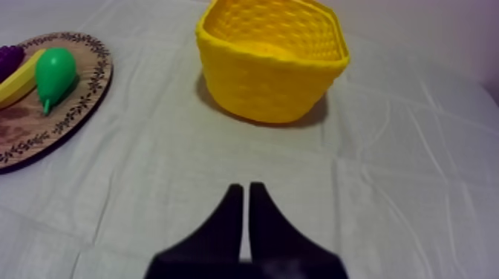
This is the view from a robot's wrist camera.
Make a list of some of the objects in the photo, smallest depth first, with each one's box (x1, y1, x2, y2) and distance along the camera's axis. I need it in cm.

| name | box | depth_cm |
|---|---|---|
| round wooden tray | [0, 32, 113, 174] | 27.6 |
| yellow basket | [196, 0, 349, 123] | 28.1 |
| green toy pear | [35, 47, 76, 115] | 30.0 |
| yellow toy banana | [0, 49, 45, 109] | 30.3 |

